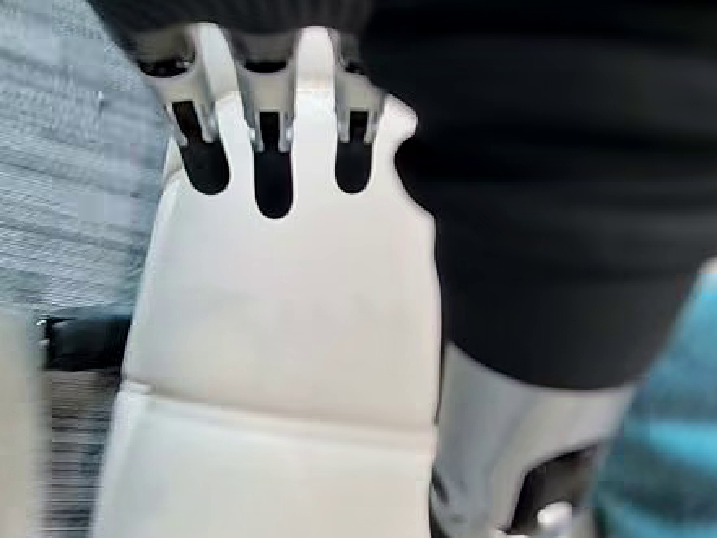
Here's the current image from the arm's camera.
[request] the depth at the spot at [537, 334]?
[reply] Approx. 0.063 m
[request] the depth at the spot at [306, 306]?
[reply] Approx. 0.269 m
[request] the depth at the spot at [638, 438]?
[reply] Approx. 0.275 m
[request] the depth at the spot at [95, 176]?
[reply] Approx. 0.575 m
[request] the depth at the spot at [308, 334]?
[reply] Approx. 0.265 m
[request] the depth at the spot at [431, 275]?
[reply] Approx. 0.281 m
